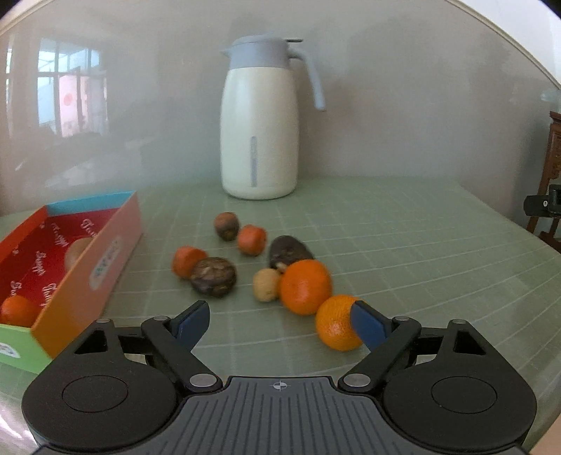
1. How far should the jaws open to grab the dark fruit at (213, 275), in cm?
3.8cm
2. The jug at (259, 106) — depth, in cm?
33.7cm
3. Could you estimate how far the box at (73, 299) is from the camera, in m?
0.144m
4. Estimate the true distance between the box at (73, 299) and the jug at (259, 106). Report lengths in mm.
327mm
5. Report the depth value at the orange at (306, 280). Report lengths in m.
0.183m
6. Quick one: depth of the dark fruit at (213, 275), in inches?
8.2in
